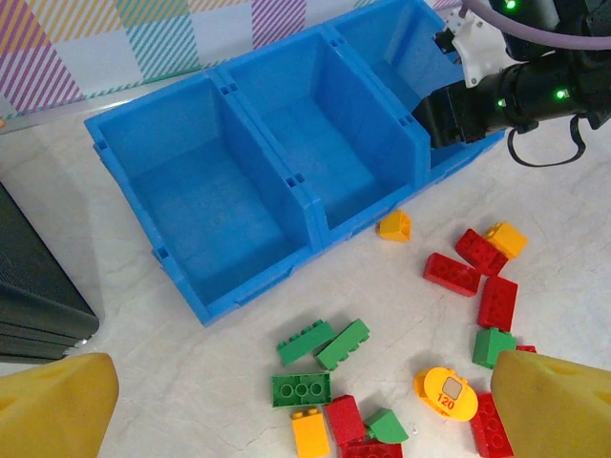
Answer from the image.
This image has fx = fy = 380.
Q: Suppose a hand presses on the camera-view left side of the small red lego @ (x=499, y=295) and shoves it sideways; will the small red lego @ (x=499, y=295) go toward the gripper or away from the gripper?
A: away from the gripper
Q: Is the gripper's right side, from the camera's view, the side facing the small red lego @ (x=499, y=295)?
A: yes
